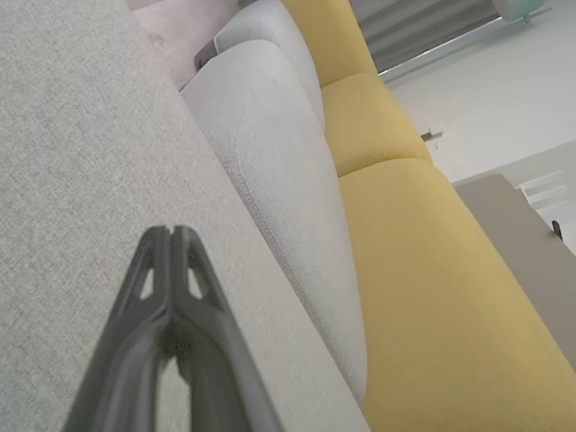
Input: What's the distance from my viewpoint to pixel (x=569, y=309)? Answer in metres.
Output: 1.37 meters
Input: How far is pixel (x=572, y=100) from where the picture was taken? Answer in metres.
Output: 2.22 meters
Input: What's nearer the camera in this picture, pixel (x=294, y=211) or pixel (x=356, y=361)?
Output: Pixel (x=294, y=211)
Input: Between pixel (x=569, y=171) and pixel (x=330, y=38), what's the distance? Answer in metres.
Output: 1.38 meters
Input: the depth at pixel (x=298, y=121)? Answer in metres.
Output: 1.07 meters
